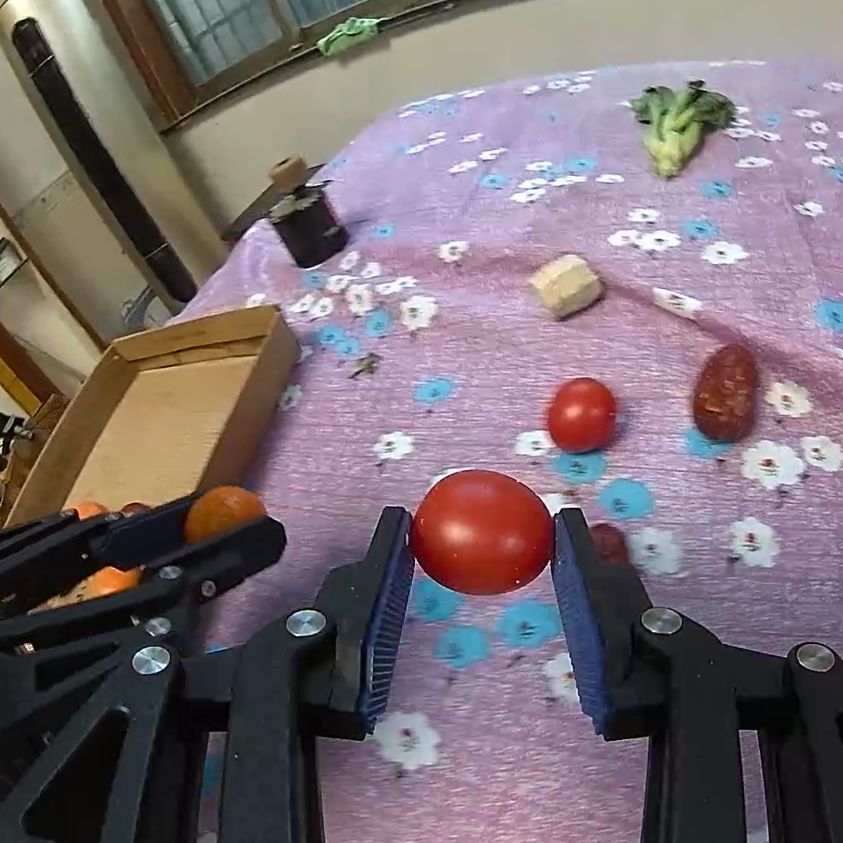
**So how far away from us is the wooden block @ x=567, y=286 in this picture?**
0.272 meters

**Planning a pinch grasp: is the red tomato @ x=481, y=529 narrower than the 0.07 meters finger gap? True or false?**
True

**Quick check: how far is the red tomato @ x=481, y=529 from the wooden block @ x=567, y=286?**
0.189 meters

